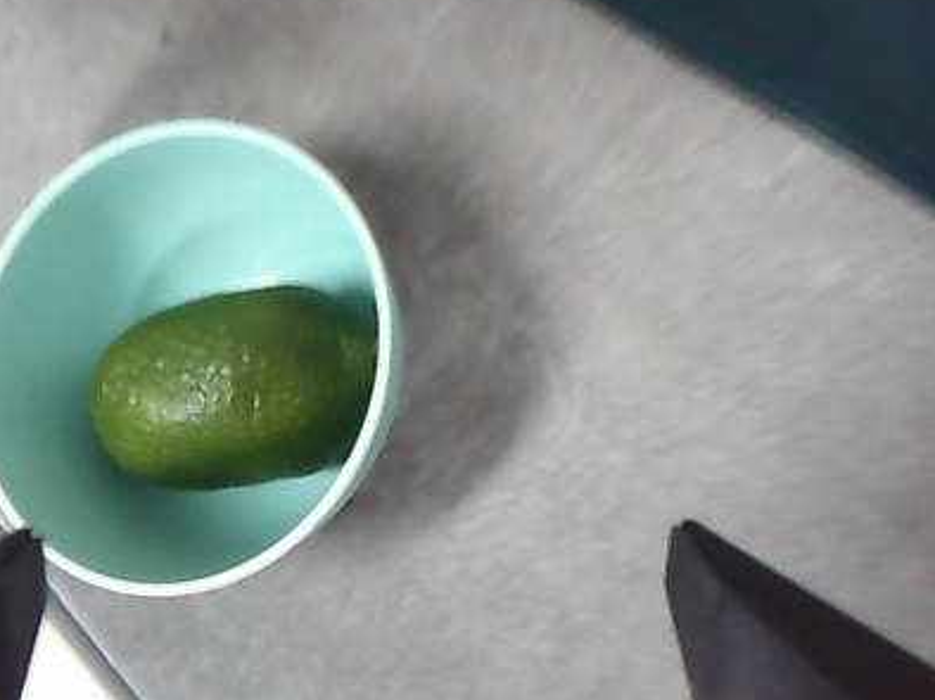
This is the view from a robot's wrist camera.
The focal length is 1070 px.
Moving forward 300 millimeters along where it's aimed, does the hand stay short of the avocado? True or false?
false

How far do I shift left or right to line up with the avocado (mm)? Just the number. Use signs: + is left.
31

